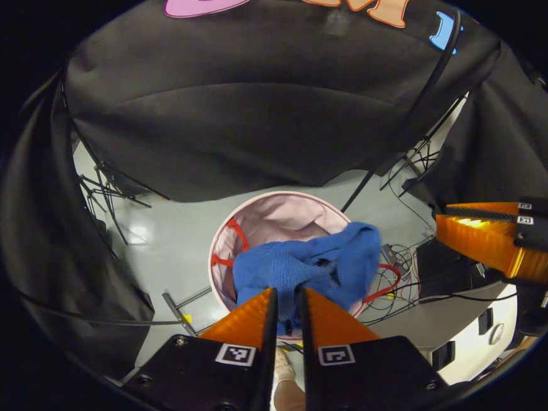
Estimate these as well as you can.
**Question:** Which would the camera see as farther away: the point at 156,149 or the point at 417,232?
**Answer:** The point at 417,232 lies farther out.

